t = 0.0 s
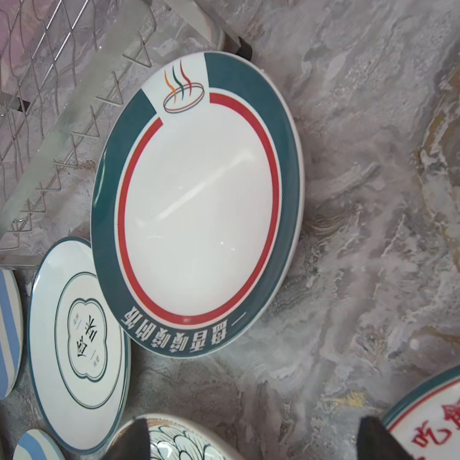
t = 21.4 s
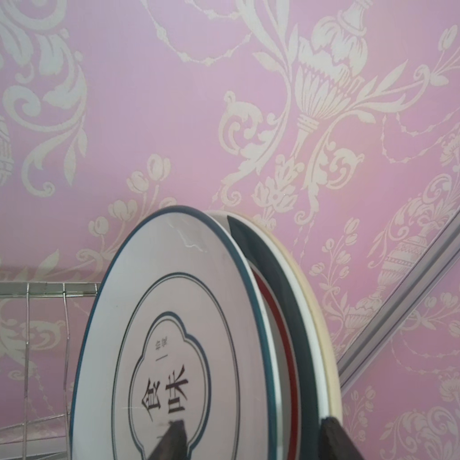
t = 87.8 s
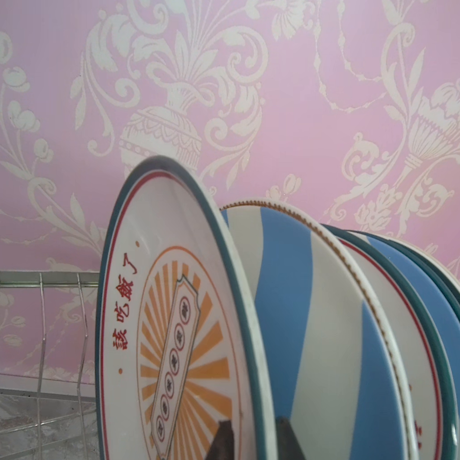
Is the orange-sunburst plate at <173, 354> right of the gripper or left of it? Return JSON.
{"value": "left"}
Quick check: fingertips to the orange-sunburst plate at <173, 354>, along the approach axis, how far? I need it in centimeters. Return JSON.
{"value_cm": 6.0}
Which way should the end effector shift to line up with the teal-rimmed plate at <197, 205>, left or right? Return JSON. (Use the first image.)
{"value": "left"}
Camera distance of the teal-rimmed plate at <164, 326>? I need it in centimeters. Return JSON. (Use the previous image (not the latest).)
{"value_cm": 17.6}
